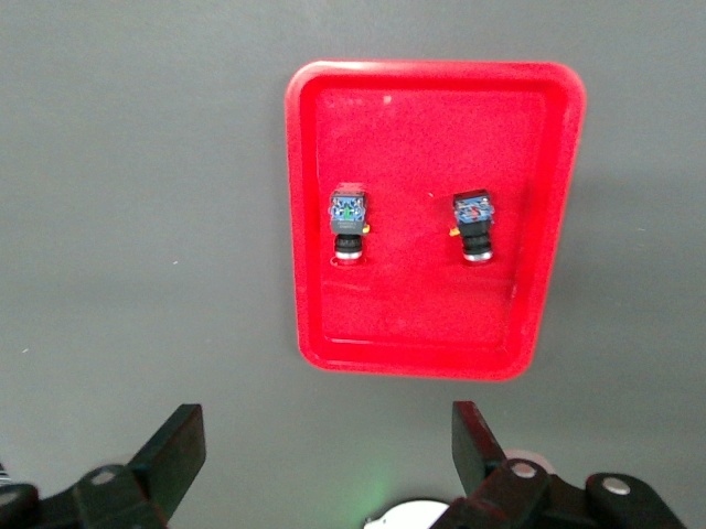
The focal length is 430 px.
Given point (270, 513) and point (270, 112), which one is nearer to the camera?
point (270, 112)

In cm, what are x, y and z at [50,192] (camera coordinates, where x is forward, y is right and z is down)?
(47.6, -34.4, -8.7)

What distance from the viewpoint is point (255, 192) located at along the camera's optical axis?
455 mm

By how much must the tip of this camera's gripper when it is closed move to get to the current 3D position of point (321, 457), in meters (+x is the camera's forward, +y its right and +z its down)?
(0.438, -0.039, 0.205)

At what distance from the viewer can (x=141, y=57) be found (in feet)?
1.348

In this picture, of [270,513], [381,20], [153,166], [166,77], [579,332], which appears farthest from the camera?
[270,513]

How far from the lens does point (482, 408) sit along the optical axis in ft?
1.779

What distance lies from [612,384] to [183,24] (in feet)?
1.994

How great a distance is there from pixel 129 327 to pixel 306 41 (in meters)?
0.404

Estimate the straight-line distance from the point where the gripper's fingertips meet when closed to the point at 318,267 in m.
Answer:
0.322

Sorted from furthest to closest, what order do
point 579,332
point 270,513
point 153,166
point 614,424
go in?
point 270,513 → point 614,424 → point 579,332 → point 153,166

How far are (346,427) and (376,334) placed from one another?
154mm

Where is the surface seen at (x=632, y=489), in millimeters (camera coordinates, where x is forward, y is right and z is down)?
(94, 61, 49)

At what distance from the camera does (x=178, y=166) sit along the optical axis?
1.481 feet

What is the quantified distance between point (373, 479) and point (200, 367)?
29.3 cm

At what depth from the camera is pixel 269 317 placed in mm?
517

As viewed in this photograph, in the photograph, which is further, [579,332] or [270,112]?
[579,332]

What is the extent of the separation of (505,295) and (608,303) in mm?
114

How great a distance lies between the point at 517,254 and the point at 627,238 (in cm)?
11.1

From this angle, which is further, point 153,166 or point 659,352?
point 659,352

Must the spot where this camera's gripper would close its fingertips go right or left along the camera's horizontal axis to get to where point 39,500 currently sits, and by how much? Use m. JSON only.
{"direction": "left", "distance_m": 0.067}

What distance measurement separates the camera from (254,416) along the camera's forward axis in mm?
583

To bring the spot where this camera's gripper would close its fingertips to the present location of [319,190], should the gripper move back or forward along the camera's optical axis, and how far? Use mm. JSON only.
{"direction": "forward", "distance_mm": 284}

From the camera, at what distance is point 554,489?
102 millimetres

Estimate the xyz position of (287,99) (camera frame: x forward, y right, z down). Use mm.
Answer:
(391, -63, -156)

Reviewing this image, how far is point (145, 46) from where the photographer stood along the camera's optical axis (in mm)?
406

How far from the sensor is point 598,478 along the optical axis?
3.96 inches
